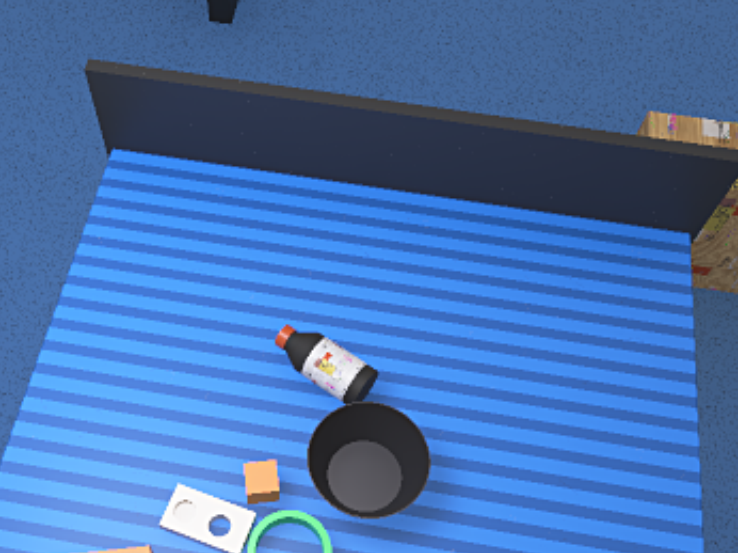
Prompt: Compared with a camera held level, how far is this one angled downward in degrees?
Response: 57

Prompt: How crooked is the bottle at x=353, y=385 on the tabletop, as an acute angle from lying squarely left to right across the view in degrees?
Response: 34

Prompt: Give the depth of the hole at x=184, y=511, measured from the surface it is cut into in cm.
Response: 1.0

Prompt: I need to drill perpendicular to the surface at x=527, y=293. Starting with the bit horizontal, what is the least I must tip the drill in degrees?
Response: 90

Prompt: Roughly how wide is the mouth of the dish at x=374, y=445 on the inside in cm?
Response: 13.5

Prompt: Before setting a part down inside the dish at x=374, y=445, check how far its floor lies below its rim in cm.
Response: 5.7

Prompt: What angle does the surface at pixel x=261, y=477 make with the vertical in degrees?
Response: 90

